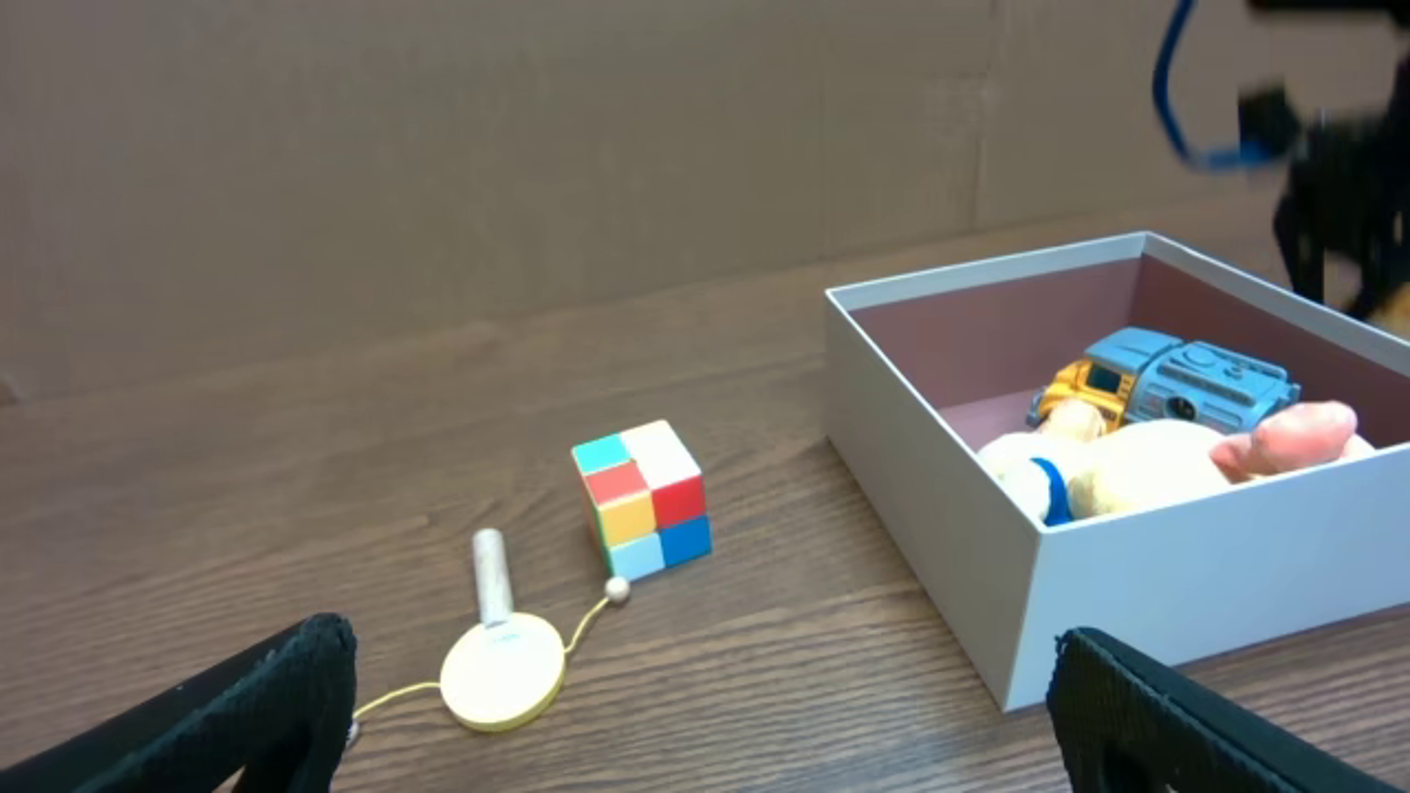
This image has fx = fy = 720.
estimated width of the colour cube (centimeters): 5.1
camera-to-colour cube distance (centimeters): 31.5
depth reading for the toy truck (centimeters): 32.3
